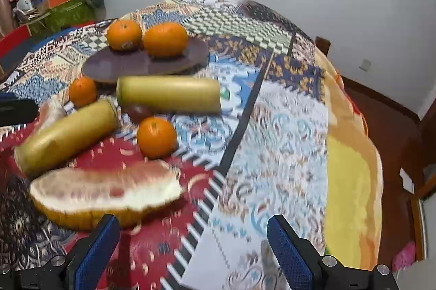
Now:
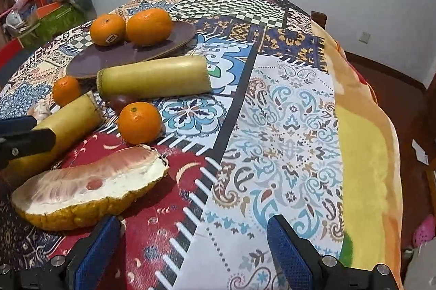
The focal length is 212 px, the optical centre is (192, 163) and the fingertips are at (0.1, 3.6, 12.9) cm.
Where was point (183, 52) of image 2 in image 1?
[196, 70]
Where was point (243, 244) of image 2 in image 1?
[241, 246]
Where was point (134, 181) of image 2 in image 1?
[152, 196]
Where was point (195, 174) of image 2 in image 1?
[204, 185]
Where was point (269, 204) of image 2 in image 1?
[264, 216]
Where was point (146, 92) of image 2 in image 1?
[161, 105]
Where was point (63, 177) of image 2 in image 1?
[85, 180]
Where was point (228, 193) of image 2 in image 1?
[231, 203]
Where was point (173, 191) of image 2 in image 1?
[184, 197]
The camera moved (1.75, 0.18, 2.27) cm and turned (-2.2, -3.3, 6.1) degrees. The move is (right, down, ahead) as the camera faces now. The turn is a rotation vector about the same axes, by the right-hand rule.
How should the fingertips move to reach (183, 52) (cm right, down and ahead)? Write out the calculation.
Match in image 1: (196, 70)
Lens distortion: large, but it mostly cancels out here
Corrected for the turn = (196, 70) rotated by (2.2, 3.3, -6.1) degrees = (198, 59)
Disparity in x = 198 - 183 = 15 px
Pixels from centre = 198 - 192 = 6 px
Depth = (focal length * move right - pixels from centre * move ahead) / disparity = (212 * 1.75 - 6 * 2.27) / 15 = (371 - 13.62) / 15 = 357.38 / 15 = 23.8 cm
Right of the camera ≈ -1.1 cm
Down from the camera ≈ -13.8 cm
From the fingertips = (right, down, depth) - fingertips = (-1.1, -13.8, 23.8) - (0.1, 3.6, 12.9) = (-1.2, -17.4, 10.9) cm
Between the fingers? no
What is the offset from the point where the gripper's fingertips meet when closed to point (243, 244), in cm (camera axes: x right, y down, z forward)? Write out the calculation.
Match in image 1: (241, 246)
Lens distortion: too large to triangulate
Estimated depth ≈ 10.9 cm
Right of the camera ≈ 2.8 cm
Down from the camera ≈ 4.5 cm
From the fingertips = (right, down, depth) - fingertips = (2.8, 4.5, 10.9) - (0.1, 3.6, 12.9) = (2.7, 0.9, -2.0) cm
Between the fingers? maybe
